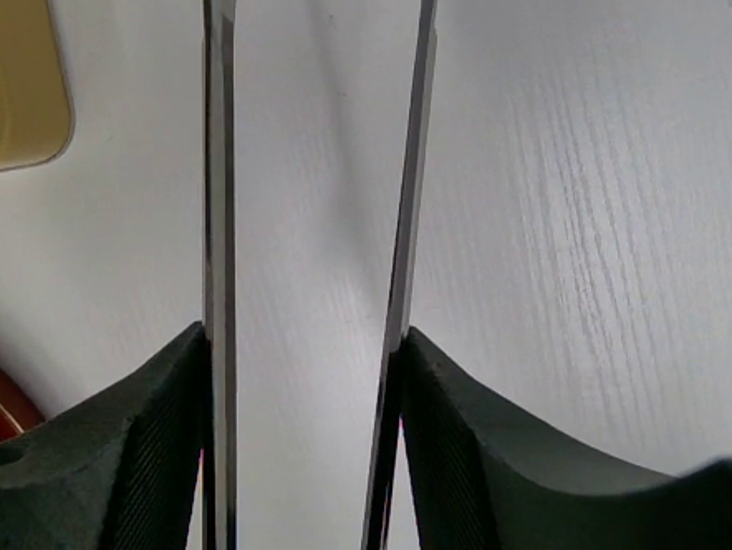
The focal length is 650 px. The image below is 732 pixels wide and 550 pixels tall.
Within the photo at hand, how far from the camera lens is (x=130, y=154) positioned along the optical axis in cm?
26.7

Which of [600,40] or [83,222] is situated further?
[83,222]

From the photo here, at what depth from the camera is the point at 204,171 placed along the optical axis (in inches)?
10.47

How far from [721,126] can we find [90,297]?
266 mm

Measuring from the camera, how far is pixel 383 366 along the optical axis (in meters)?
0.277

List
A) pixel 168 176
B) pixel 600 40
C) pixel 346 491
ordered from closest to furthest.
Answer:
1. pixel 600 40
2. pixel 168 176
3. pixel 346 491

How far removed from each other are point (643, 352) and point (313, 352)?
13.5cm

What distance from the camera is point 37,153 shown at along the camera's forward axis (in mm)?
250

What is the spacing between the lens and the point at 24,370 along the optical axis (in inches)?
11.67

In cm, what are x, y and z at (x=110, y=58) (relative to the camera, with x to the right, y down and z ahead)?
(-10.6, -8.9, 25.8)

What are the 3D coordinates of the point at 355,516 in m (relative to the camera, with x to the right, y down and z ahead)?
(-0.005, 0.110, 0.300)

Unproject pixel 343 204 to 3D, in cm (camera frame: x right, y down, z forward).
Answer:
(-0.9, -2.9, 26.5)

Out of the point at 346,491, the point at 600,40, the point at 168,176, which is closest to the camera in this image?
the point at 600,40

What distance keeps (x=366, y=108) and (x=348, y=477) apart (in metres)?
0.162

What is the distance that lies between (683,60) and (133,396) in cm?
23.2

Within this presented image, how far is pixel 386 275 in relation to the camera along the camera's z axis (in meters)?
0.271

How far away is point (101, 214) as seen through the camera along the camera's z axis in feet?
0.901

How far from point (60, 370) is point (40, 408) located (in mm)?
24

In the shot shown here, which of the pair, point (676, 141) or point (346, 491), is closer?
point (676, 141)

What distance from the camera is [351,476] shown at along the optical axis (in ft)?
0.968

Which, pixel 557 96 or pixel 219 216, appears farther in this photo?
pixel 219 216

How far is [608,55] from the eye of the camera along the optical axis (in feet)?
0.801

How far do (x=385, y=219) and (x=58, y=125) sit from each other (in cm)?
13.9
